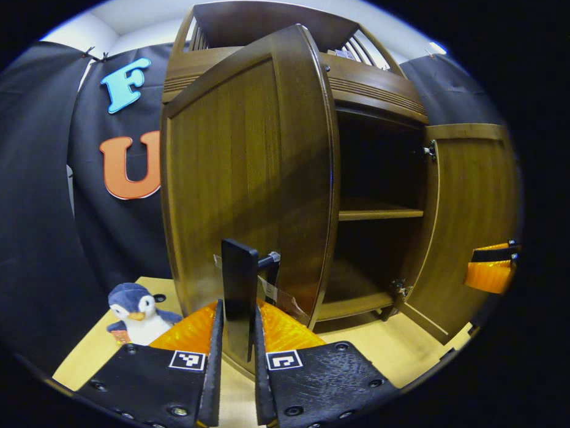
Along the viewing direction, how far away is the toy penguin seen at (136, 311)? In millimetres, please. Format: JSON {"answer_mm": 228}
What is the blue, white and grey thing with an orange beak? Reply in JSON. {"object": "penguin toy"}
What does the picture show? A gripper is at the open door of a brown wooden cabinet, with a penguin toy to the left and colorful letters on a dark curtain.
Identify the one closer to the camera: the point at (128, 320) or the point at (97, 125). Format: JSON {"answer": "point at (128, 320)"}
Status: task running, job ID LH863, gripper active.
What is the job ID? The job ID is LH863.
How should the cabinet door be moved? Hold it by its handle and swing it gently on its hinges.
